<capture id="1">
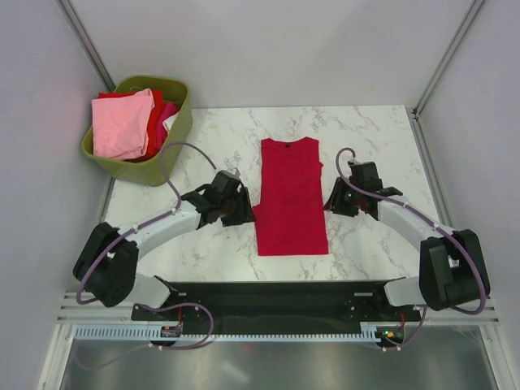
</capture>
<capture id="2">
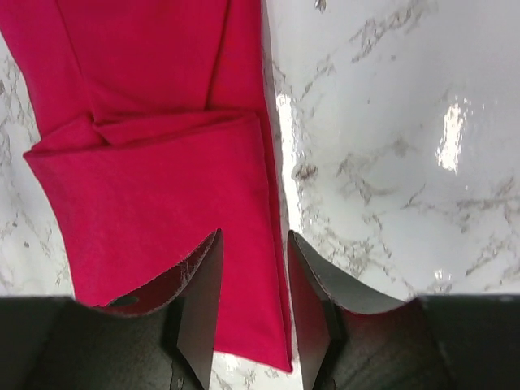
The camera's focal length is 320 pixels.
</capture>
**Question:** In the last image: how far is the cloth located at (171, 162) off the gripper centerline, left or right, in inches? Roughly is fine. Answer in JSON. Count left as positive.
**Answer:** {"left_in": 2}

